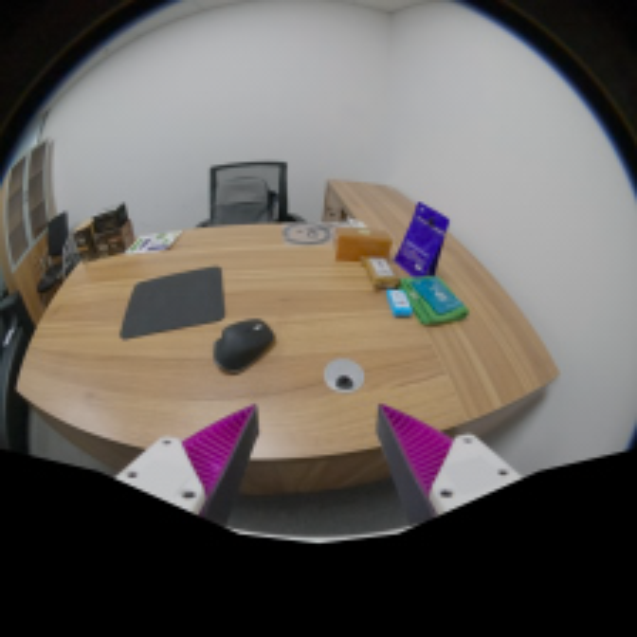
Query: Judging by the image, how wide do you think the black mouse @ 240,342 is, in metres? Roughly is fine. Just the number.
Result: 0.07
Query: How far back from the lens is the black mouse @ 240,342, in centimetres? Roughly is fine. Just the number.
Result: 39
